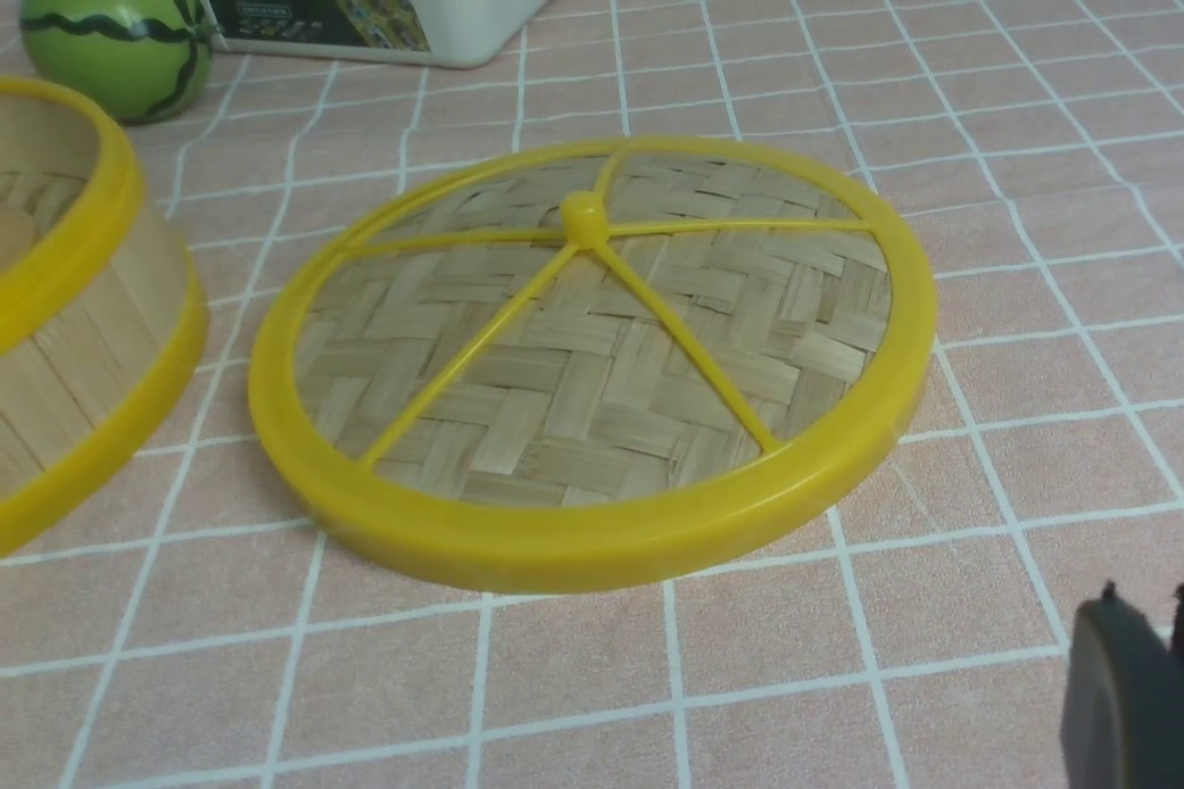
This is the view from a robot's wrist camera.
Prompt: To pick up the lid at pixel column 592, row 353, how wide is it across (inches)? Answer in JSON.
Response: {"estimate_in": 8.4}

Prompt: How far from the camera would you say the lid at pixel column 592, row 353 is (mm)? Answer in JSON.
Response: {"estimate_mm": 318}

